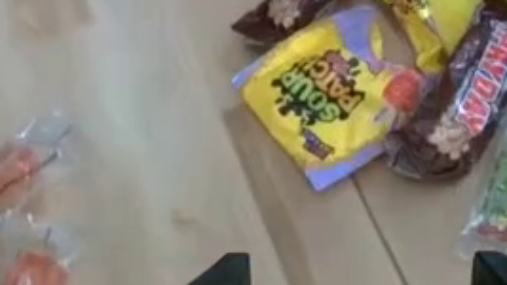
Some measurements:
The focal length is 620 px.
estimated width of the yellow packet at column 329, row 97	6 centimetres.
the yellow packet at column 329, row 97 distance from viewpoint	28 centimetres.
